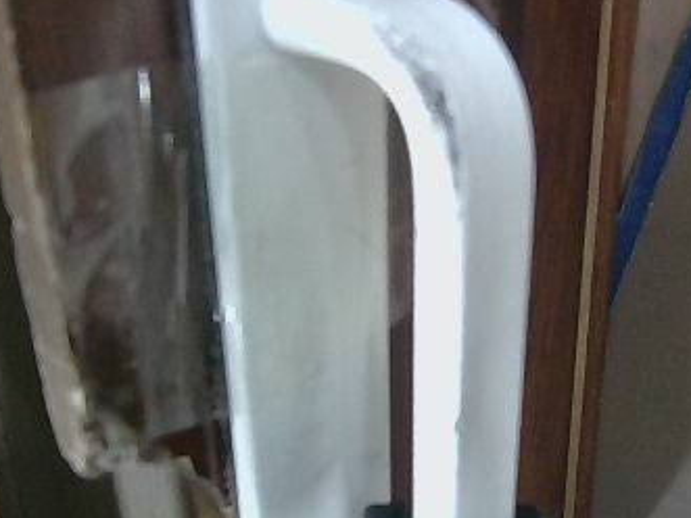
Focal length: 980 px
Q1. What's farther from the viewpoint: the handle @ (464, 343) or the point at (184, 445)?
A1. the point at (184, 445)

Q2. is the point at (180, 228) further away than 5 centimetres from cam
A2. yes

Q3. How far back from the lens is the point at (547, 65), in centimeters? Don't use digits.
A3. twenty-four centimetres

Q4. Please report the distance between the lens and the point at (218, 65). I need it in centimeters. Don't use digits.
A4. eleven centimetres

Q5. Work out how far the point at (525, 19) is from the camera's viewpoint. I need it in centimeters. Don't use digits.
A5. twenty-three centimetres

Q6. What is the Euclidean distance between the handle @ (464, 343) and the point at (547, 65), in centimeters? Don't use digits.
A6. fifteen centimetres

